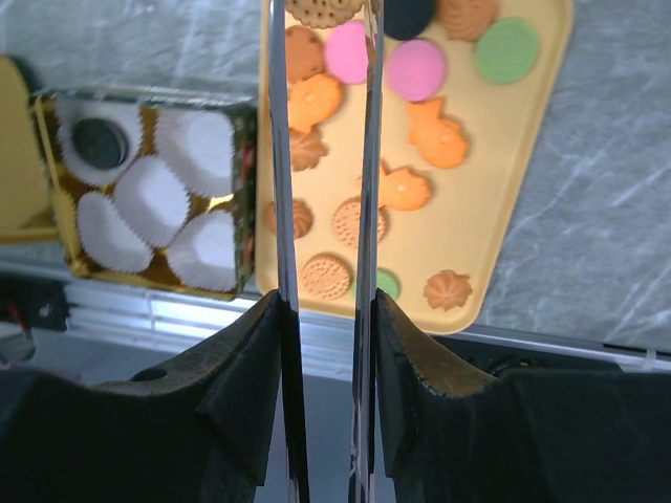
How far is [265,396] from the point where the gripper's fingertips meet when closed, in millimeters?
46

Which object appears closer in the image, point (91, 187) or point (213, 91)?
point (213, 91)

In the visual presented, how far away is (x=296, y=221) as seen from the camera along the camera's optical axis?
376 mm

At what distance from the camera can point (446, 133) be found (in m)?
0.32

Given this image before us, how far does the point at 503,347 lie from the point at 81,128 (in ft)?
1.47

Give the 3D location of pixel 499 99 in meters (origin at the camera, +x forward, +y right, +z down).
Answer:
(0.318, 0.121, -0.117)

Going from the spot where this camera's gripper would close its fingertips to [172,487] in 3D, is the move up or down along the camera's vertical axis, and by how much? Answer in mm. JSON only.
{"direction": "down", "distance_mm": 17}

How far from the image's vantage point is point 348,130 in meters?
0.34

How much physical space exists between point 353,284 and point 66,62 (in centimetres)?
32.4

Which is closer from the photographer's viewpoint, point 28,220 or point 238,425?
point 238,425

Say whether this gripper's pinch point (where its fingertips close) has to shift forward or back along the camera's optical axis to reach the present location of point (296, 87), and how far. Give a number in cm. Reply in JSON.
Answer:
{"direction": "forward", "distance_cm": 17.2}

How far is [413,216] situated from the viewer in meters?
0.37

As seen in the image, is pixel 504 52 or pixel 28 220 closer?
pixel 504 52

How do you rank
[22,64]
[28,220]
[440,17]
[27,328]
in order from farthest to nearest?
[27,328] → [28,220] → [22,64] → [440,17]

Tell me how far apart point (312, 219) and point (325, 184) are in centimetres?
3.6

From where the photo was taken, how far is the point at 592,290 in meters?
0.38

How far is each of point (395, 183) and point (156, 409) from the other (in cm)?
31.5

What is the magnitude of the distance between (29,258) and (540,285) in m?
0.54

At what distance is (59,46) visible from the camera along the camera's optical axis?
35.0 cm

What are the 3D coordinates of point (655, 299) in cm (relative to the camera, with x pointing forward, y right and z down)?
(37.8, 28.9, 4.6)

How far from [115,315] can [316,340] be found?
0.773ft

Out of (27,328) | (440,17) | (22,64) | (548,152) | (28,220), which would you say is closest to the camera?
(440,17)

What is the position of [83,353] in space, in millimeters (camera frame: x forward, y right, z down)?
(504, -321, 129)

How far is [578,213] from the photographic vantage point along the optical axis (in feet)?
1.16

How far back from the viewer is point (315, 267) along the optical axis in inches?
15.57

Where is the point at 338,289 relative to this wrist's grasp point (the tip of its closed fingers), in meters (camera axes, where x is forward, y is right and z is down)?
(0.253, 0.000, 0.021)

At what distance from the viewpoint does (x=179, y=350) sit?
18.96 inches
